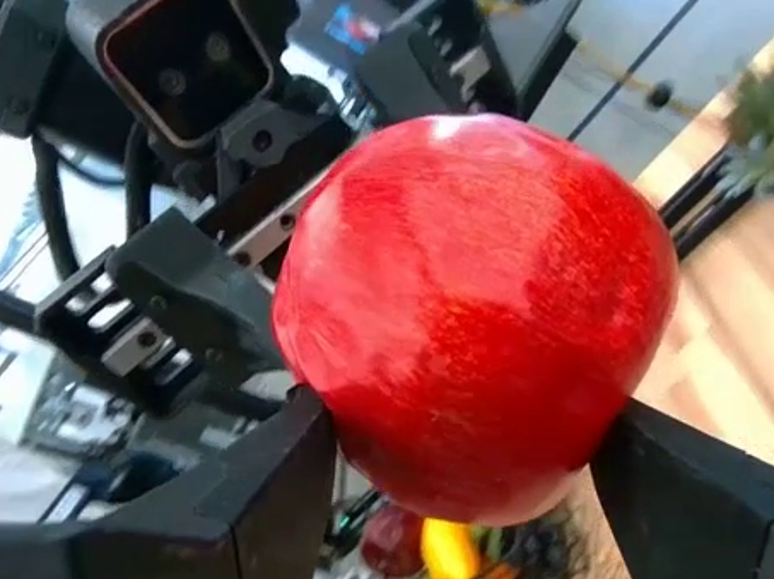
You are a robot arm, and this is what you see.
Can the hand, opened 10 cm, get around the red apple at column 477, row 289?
Yep.
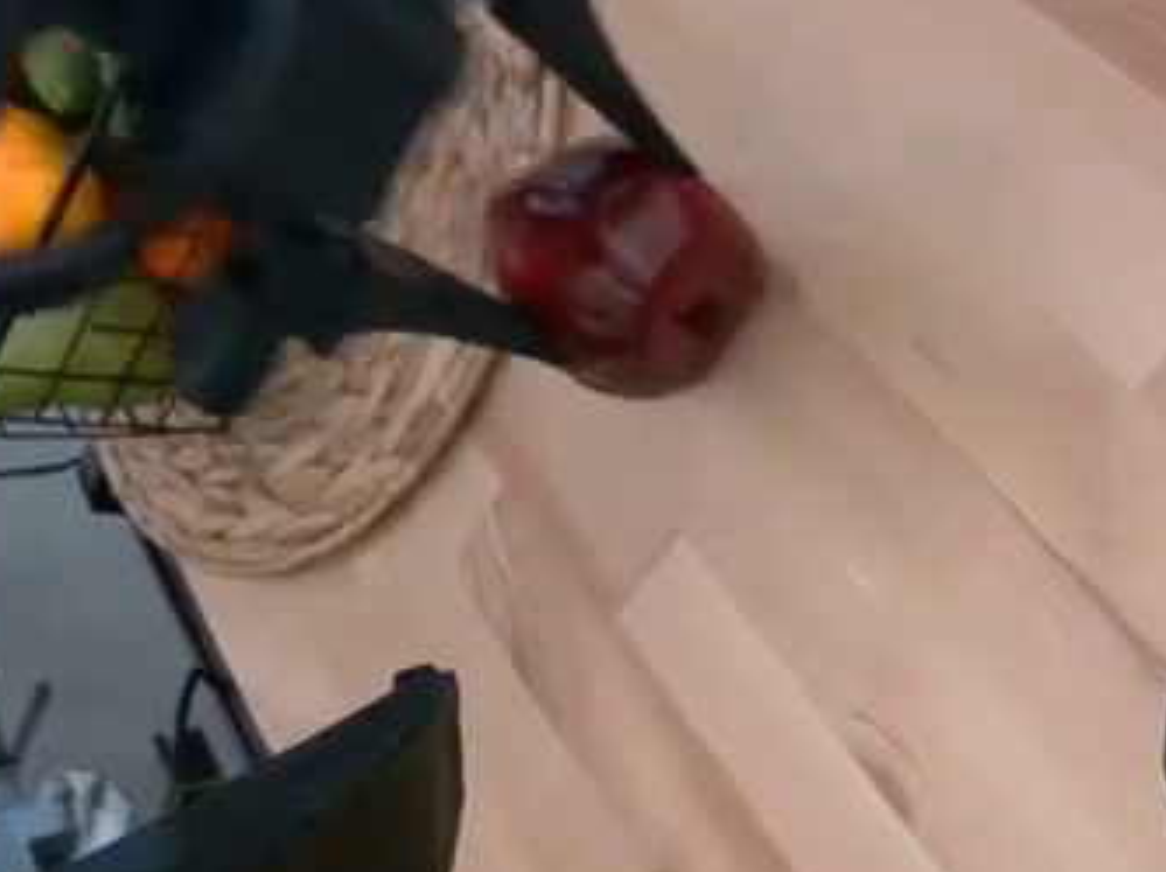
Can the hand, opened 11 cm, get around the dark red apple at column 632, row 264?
Yep.
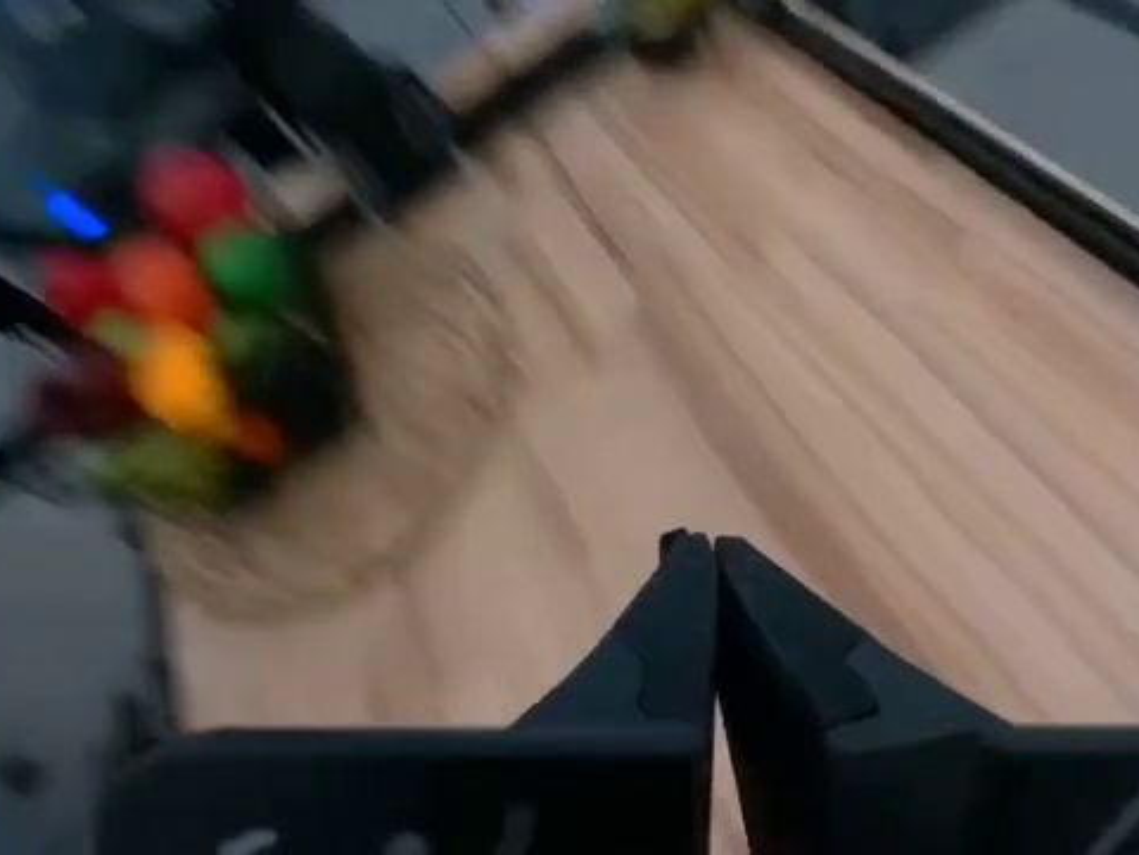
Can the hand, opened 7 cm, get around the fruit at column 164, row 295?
Yep.
